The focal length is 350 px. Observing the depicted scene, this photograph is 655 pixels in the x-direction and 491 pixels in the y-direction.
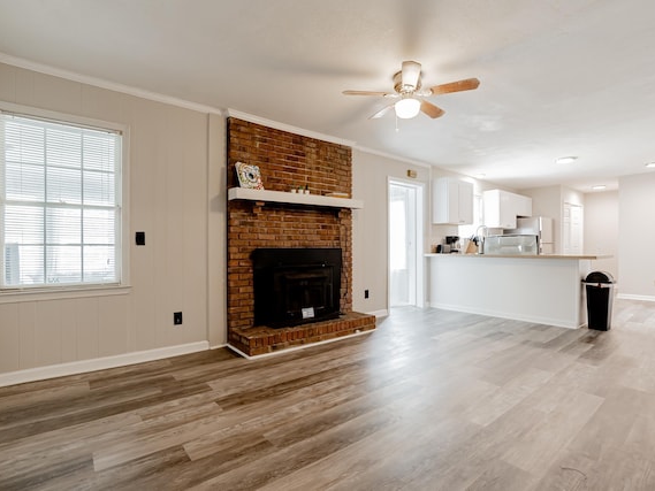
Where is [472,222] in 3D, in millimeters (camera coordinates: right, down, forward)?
(2685, -426, 6386)

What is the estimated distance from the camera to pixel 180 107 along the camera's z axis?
11.1 feet

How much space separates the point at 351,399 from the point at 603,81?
3238 millimetres

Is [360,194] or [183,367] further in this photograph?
[360,194]

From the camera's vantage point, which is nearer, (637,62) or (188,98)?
(637,62)

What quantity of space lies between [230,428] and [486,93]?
3.34m

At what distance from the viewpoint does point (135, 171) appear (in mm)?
3141

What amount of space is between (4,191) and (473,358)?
13.5 ft

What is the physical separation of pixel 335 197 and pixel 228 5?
8.36ft

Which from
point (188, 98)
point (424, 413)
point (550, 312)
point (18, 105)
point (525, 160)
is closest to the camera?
point (424, 413)

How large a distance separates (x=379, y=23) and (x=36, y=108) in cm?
268

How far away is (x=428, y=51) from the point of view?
242 centimetres

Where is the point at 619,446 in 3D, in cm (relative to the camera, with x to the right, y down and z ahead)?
(155, 107, 182)

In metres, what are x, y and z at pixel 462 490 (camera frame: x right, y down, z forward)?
(0.59, 1.07, 1.51)

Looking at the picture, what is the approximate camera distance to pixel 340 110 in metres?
3.57

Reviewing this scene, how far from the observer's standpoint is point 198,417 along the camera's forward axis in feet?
7.06

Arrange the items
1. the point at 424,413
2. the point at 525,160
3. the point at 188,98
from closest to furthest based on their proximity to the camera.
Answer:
the point at 424,413 < the point at 188,98 < the point at 525,160

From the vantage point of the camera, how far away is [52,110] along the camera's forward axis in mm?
2774

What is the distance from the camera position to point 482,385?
2.61m

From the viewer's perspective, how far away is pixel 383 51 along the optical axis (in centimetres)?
243

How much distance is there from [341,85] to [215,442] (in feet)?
9.19

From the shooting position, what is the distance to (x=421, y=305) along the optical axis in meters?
5.83
